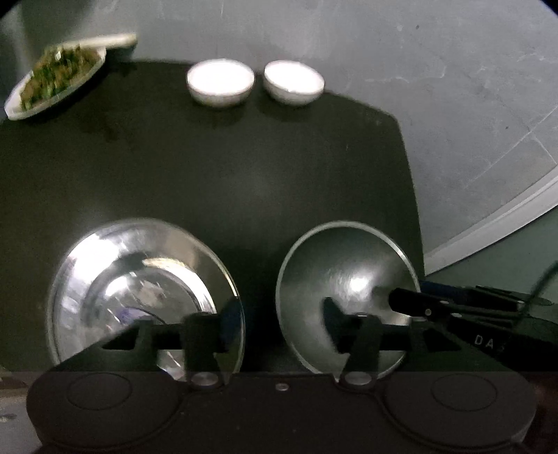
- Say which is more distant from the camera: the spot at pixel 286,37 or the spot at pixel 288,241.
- The spot at pixel 286,37.
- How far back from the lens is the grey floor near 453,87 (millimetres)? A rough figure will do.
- 300 mm.
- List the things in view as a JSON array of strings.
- ["dark table", "shiny metal bowl", "grey round vessel", "white cup", "white cup", "dish with greenish-brown contents", "black gripper", "grey floor"]
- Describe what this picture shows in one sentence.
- A black gripper is held over a dark table with a shiny metal bowl, a grey round vessel, two small white cups and a dish of greenish-brown contents.
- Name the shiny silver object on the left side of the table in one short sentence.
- It is a metal bowl.
